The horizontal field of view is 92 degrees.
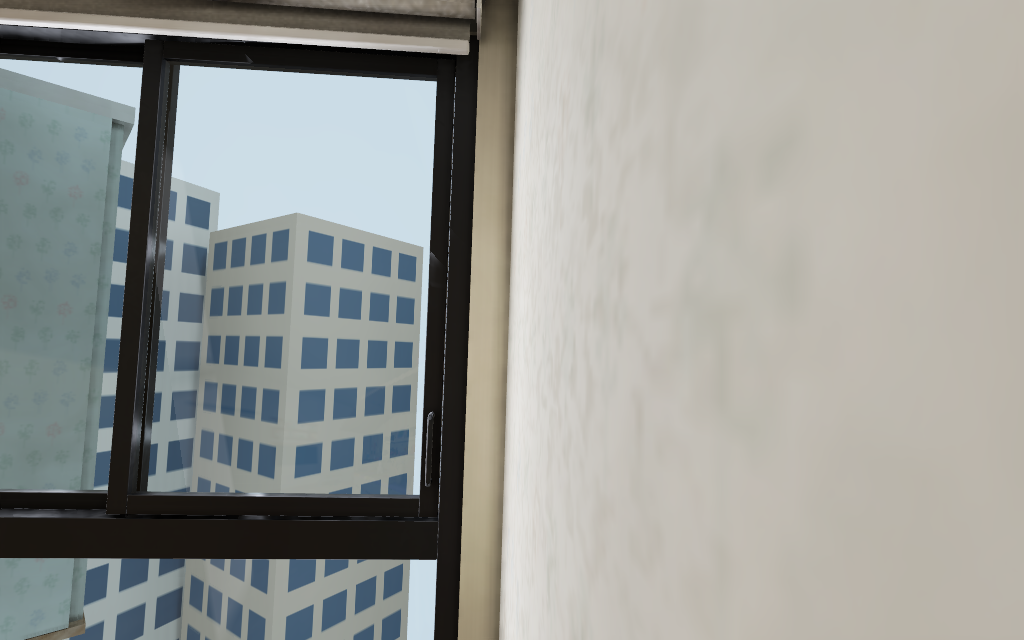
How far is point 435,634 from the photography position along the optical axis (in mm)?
1020

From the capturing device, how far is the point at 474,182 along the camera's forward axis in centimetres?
107.6

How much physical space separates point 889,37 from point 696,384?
0.267ft

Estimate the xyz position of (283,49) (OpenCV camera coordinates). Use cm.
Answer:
(-50.7, -60.0, 109.1)

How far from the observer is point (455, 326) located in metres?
1.06

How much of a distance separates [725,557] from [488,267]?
38.42 inches

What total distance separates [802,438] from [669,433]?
0.200 feet

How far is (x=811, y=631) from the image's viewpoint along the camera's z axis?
8.1cm

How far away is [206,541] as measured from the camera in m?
1.00

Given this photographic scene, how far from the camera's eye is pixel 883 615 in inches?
2.64

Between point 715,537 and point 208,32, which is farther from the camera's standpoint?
point 208,32

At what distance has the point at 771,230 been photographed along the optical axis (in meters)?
0.10

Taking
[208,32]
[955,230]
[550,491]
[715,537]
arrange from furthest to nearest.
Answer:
[208,32]
[550,491]
[715,537]
[955,230]

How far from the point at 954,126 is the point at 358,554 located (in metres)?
1.15

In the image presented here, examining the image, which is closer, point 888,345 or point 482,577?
point 888,345

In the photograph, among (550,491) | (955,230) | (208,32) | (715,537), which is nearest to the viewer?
(955,230)

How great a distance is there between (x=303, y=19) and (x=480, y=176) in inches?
19.26

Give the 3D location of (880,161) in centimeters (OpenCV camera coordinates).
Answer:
(5.3, -2.3, 7.0)

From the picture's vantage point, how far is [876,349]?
7.0 centimetres

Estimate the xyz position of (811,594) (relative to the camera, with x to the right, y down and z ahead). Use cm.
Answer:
(5.0, 4.6, 8.2)

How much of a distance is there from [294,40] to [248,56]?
0.14m

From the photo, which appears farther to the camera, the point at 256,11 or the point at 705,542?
the point at 256,11

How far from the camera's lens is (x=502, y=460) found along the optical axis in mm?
1042
